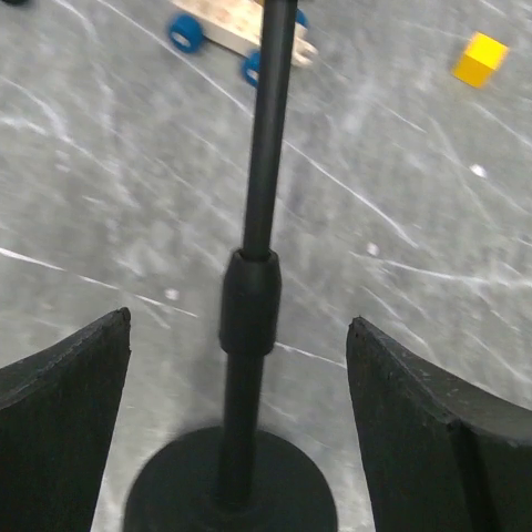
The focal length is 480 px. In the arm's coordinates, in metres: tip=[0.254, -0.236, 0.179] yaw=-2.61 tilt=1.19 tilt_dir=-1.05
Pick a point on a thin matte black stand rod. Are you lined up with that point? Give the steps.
Thin matte black stand rod: pixel (257, 259)
Where the gripper would land, going straight down: (238, 340)
Offset right in the picture ~ 0.005 m
Offset up in the picture ~ 0.027 m
Picture right, in the arm's axes = (cos(yaw), sin(yaw)) = (cos(-2.61), sin(-2.61)) = (-0.862, -0.507)
Picture up, in the arm's axes = (-sin(yaw), cos(yaw)) = (0.507, -0.862)
Move = offset right * picture right + offset up * picture up = 0.005 * (-0.862, -0.507) + 0.027 * (0.507, -0.862) = (0.009, -0.026) m
New position = tip + move = (0.254, -0.236) + (0.009, -0.026) = (0.263, -0.262) m
Distance to move = sqrt(0.009**2 + (-0.026)**2) = 0.028 m
Lined up (within 0.02 m)? 0.028 >= 0.02, so no
